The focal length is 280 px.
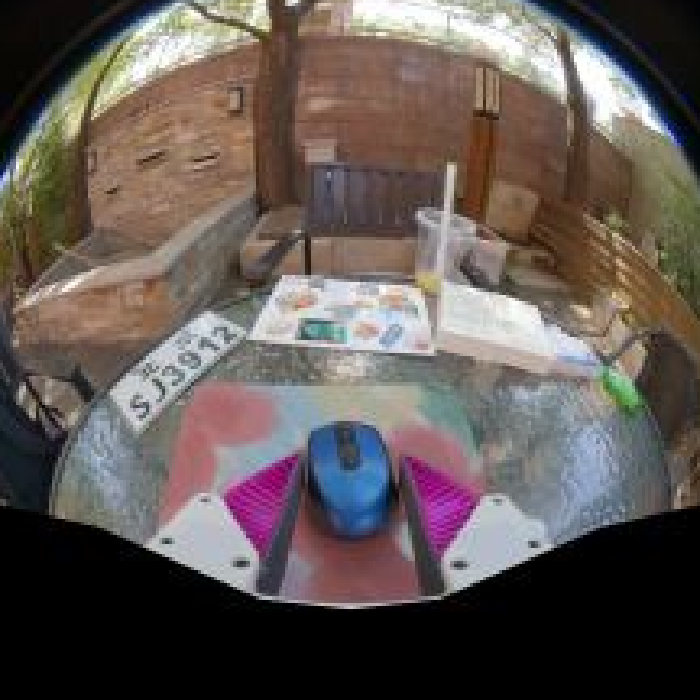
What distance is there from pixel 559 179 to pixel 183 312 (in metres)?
4.413

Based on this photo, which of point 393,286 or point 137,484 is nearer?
point 137,484

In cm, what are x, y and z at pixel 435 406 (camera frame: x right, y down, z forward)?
(7.9, 5.2, 24.9)

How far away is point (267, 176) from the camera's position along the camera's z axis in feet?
7.463

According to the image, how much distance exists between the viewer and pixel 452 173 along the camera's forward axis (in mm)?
309

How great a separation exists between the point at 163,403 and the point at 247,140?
2927 mm

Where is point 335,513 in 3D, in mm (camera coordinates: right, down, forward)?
(-8, 92, 140)

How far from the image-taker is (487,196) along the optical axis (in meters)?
1.658

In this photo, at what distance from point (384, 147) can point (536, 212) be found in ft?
6.519

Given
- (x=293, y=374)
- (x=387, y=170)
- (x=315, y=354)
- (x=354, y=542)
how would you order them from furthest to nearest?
1. (x=387, y=170)
2. (x=315, y=354)
3. (x=293, y=374)
4. (x=354, y=542)

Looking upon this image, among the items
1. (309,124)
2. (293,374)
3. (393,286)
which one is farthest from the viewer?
(309,124)

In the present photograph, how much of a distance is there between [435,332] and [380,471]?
0.206 metres

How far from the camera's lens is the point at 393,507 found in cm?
15.4

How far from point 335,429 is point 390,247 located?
1975 millimetres

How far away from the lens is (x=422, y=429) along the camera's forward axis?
231 millimetres

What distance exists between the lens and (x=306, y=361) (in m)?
0.287

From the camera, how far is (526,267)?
2.481m

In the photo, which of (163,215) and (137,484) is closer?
(137,484)

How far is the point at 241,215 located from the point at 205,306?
3.232ft

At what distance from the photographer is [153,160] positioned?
6.405 ft

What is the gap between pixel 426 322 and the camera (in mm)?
344

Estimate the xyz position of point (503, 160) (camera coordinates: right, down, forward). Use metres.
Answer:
(1.820, -2.252, 2.391)

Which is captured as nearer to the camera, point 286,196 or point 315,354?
point 315,354
